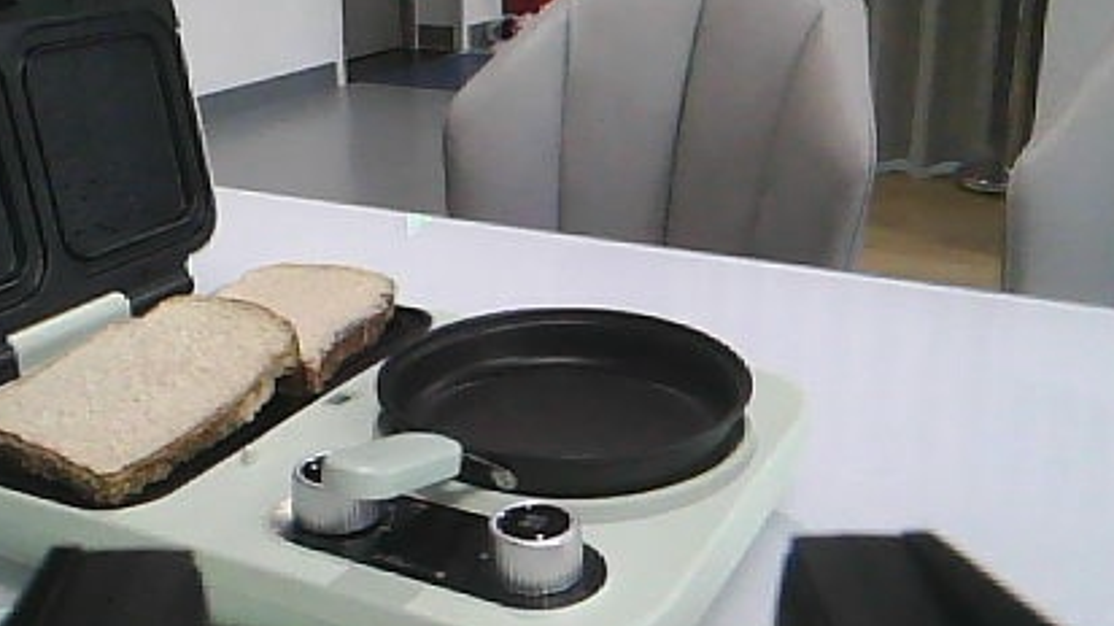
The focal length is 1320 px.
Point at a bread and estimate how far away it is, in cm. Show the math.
Location: (165, 381)
Edge pixels: (21, 465), (281, 322)
Size in pixels = √((281 - 21)² + (465 - 322)²) = 297 px
Real size ≈ 13.3 cm
Depth = focal length × real size / size in pixels = 1320 × 13.3 / 297 = 59.1 cm
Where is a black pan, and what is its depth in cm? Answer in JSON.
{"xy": [578, 400], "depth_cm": 61.5}
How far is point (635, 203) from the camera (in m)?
1.507
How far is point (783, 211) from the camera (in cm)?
135.5
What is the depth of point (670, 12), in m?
1.482
